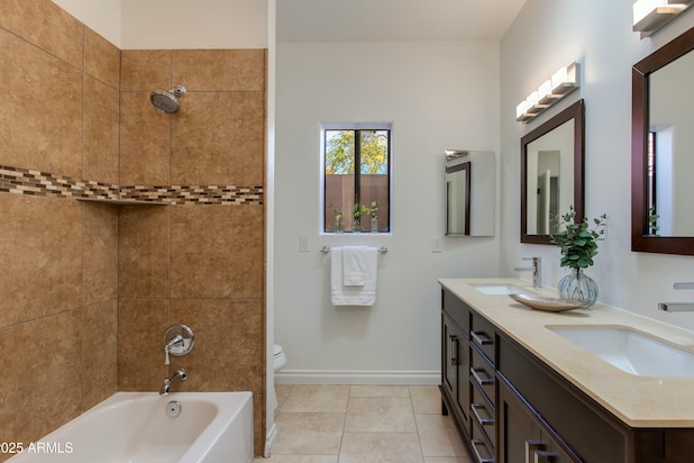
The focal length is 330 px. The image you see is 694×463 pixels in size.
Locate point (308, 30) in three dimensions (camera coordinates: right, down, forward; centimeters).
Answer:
(-28, -145, 242)

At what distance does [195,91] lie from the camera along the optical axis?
1.71 metres

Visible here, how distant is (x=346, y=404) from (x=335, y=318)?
1.93ft

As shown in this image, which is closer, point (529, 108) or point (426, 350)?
point (529, 108)

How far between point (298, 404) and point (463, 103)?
245 cm

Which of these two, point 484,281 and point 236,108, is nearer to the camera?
point 236,108

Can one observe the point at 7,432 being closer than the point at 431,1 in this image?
Yes

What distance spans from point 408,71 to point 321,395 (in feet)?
8.09

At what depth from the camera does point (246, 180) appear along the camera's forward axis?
1724 mm

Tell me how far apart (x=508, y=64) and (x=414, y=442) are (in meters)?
2.52

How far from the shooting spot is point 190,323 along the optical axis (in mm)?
1723

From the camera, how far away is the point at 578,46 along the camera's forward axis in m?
1.57

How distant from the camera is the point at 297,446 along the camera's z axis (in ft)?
5.94

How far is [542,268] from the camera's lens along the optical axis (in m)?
1.87

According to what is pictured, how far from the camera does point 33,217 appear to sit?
1275 millimetres

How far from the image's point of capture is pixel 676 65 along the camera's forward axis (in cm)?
104

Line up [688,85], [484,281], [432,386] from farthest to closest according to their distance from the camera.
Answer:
[432,386]
[484,281]
[688,85]

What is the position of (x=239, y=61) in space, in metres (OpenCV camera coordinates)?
(-0.55, -0.87, 1.71)

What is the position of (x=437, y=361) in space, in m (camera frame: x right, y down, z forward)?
(0.69, 0.99, 2.55)

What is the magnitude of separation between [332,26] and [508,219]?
1850mm

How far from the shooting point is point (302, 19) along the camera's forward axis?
7.53ft

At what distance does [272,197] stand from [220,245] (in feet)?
1.20

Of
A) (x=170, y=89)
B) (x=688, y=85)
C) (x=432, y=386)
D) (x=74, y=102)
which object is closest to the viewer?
(x=688, y=85)
